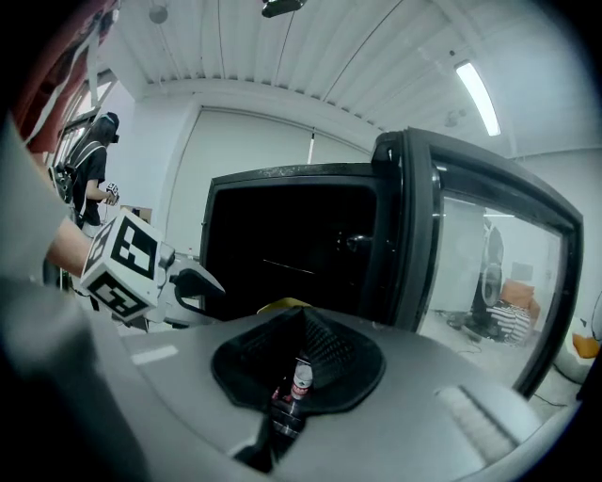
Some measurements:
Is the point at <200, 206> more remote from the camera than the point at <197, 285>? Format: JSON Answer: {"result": true}
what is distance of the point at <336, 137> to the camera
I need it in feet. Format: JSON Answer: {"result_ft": 7}
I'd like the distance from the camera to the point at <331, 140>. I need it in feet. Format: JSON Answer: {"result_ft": 6}
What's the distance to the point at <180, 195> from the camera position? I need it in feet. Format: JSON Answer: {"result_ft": 5}
